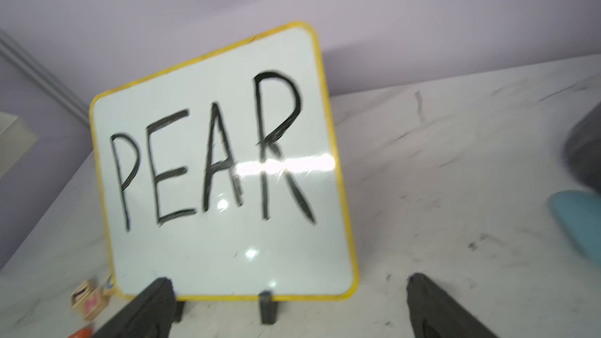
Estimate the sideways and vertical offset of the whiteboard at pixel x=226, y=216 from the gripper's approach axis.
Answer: left by 0.075 m and down by 0.114 m
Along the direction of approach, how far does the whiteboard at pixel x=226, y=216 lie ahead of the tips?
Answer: about 0.170 m
